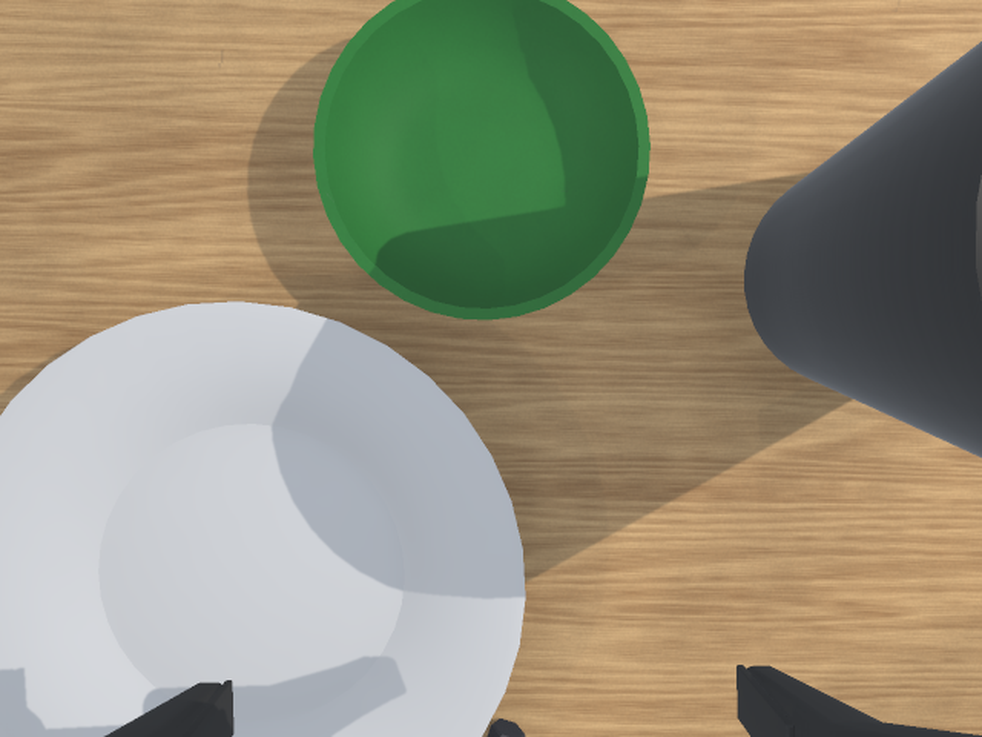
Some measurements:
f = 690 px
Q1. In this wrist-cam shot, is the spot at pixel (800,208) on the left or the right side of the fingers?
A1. right

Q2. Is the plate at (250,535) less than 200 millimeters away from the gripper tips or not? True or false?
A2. True

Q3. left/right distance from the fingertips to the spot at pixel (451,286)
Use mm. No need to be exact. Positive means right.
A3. -9

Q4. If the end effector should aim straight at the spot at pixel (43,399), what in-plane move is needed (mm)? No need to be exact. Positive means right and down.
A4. (-117, -51)

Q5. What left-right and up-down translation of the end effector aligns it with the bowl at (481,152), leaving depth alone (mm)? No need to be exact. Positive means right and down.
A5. (-1, -119)

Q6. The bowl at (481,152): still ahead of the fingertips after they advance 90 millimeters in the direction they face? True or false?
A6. False

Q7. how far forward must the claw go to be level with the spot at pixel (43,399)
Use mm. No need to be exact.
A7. 62

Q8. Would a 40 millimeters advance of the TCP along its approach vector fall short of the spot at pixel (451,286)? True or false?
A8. True

